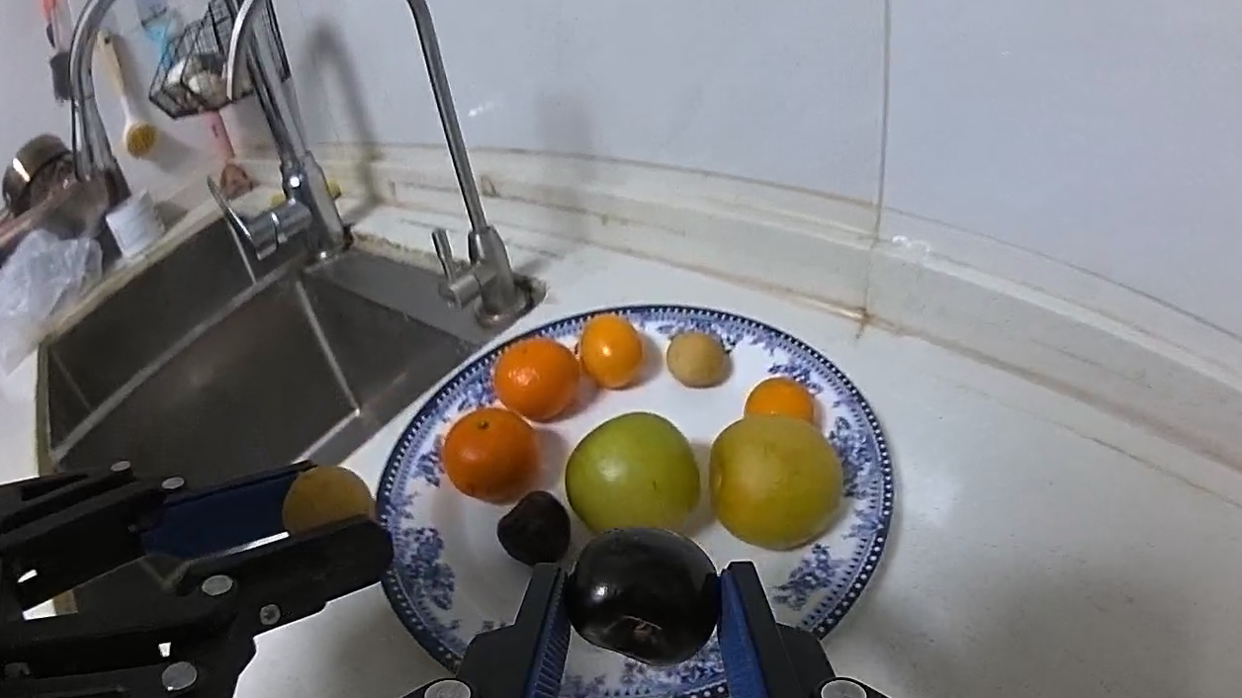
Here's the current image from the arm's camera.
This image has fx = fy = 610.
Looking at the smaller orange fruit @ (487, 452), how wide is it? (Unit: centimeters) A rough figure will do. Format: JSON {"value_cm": 4}
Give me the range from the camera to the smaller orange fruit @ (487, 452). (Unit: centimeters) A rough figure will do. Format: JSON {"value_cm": 24}
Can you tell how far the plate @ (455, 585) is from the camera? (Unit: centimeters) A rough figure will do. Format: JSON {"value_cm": 22}
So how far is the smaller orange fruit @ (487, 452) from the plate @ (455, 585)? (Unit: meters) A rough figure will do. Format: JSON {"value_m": 0.05}
